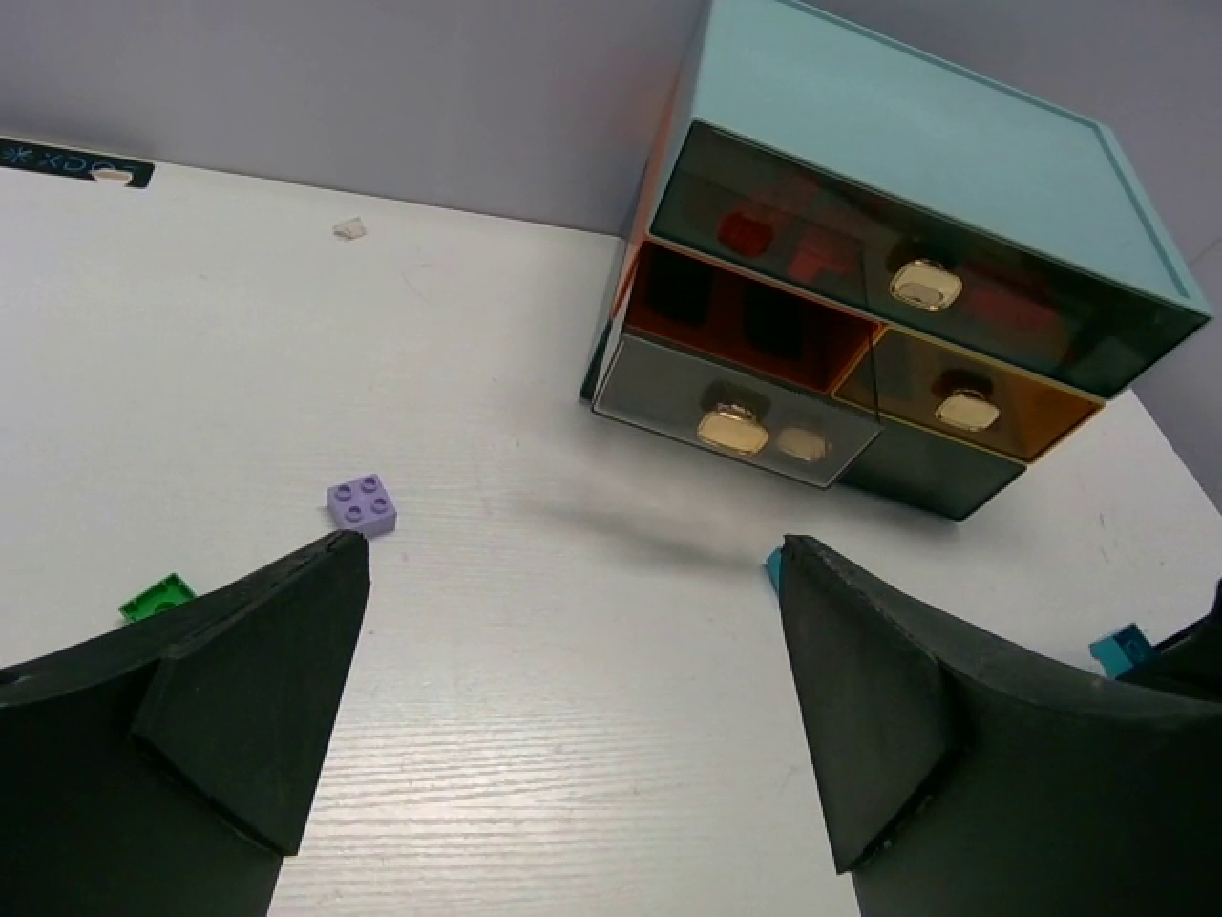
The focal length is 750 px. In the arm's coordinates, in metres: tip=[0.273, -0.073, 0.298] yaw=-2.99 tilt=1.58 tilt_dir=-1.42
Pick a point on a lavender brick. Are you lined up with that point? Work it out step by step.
Lavender brick: pixel (363, 503)
Where the gripper would land, going straight down: (409, 865)
Gap right in the image ≈ -0.060 m
Gap up in the image ≈ 0.187 m
Image right, in the arm's axes = (cos(yaw), sin(yaw)) = (cos(-2.99), sin(-2.99)) = (-0.989, -0.151)
Image up, in the arm's axes = (-sin(yaw), cos(yaw)) = (0.151, -0.989)
Move = gap right × image right + gap up × image up = -0.060 × (-0.989, -0.151) + 0.187 × (0.151, -0.989) = (0.088, -0.176) m
Goal = tip + move = (0.273, -0.073) + (0.088, -0.176) = (0.361, -0.249) m
Distance to move = √(0.088² + (-0.176)²) = 0.197 m
Lined up (within 0.02 m)? 0.197 ≥ 0.02, so no
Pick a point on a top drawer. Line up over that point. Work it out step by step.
Top drawer: pixel (919, 270)
Where the gripper would land, going straight down: (409, 865)
Gap right in the image ≈ 0.219 m
Gap up in the image ≈ 0.279 m
Image right, in the arm's axes = (cos(yaw), sin(yaw)) = (cos(-2.99), sin(-2.99)) = (-0.989, -0.151)
Image up, in the arm's axes = (-sin(yaw), cos(yaw)) = (0.151, -0.989)
Move = gap right × image right + gap up × image up = 0.219 × (-0.989, -0.151) + 0.279 × (0.151, -0.989) = (-0.174, -0.309) m
Goal = tip + move = (0.273, -0.073) + (-0.174, -0.309) = (0.099, -0.382) m
Distance to move = √((-0.174)² + (-0.309)²) = 0.355 m
Lined up already (within 0.02 m)? 0.355 ≥ 0.02, so no
